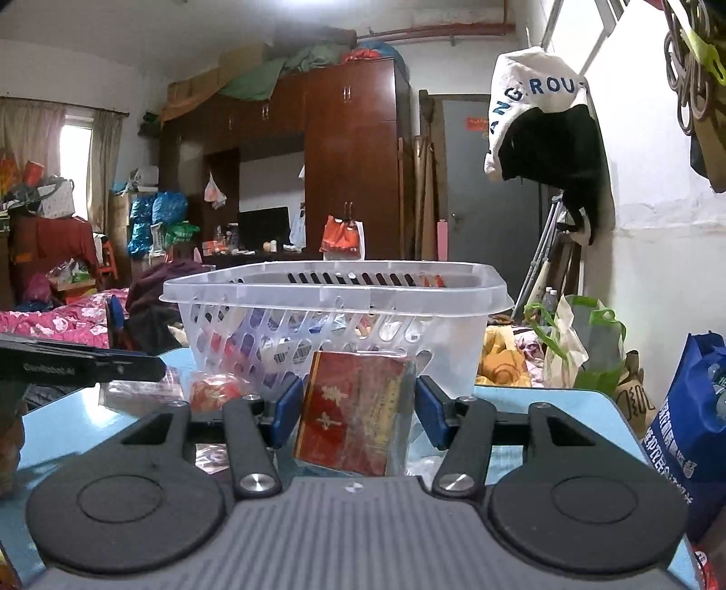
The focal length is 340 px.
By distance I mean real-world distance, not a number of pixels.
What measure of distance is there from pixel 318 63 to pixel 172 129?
1.876 meters

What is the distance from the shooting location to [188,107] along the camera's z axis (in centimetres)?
286.1

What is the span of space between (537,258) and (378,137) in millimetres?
1480

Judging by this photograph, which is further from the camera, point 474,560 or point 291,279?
point 291,279

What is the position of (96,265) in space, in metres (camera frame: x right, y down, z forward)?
(-2.609, -0.373, 2.599)

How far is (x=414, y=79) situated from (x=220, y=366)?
3.284m

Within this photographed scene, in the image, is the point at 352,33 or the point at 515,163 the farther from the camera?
the point at 352,33

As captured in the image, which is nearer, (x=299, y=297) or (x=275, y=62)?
(x=299, y=297)

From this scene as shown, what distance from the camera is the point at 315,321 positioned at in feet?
0.734

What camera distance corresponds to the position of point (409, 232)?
103.18 inches

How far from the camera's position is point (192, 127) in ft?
9.557

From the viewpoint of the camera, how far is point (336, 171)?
2.529 metres

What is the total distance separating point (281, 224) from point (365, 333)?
9.977 feet

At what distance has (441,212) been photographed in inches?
106.83

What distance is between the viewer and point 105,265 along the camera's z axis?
283.4 cm

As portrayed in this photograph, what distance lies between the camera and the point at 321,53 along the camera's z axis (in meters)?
2.322

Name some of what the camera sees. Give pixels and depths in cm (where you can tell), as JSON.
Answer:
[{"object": "red packet", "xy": [356, 415], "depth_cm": 12.4}, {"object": "clear slotted basket", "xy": [336, 290]}, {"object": "blue table", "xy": [546, 395]}]

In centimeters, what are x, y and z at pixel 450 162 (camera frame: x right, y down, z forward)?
(74.3, -114.0, 252.2)
